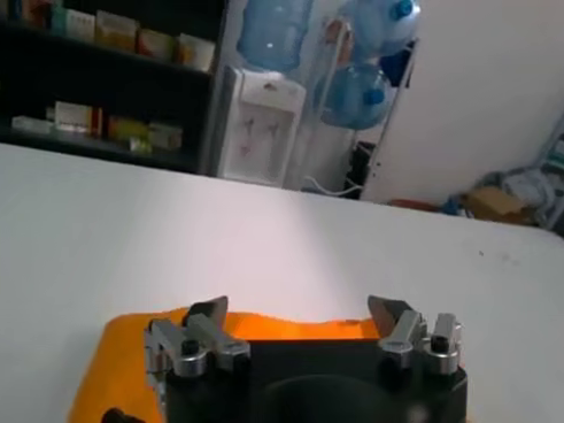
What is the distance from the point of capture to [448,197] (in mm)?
2458

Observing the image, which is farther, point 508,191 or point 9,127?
point 508,191

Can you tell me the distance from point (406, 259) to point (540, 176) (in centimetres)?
234.3

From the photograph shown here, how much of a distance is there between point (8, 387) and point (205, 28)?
169.7 centimetres

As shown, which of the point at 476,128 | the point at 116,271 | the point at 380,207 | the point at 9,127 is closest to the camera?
the point at 116,271

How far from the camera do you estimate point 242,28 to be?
1.51 m

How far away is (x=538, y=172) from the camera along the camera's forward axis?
2.37 m

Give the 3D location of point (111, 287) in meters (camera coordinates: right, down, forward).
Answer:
(-0.155, 0.070, 0.343)

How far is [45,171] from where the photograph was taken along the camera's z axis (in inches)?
19.94

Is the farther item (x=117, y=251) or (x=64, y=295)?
(x=117, y=251)

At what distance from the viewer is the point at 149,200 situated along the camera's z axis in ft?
1.67

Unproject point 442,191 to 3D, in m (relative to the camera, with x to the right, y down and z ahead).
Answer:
(1.040, -0.130, 2.426)

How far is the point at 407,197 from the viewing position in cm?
237.8

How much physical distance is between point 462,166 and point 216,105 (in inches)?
63.07

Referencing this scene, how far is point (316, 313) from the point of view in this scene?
0.39m

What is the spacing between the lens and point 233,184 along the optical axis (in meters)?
0.63

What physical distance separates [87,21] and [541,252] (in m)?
1.69

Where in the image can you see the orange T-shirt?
[282, 329]
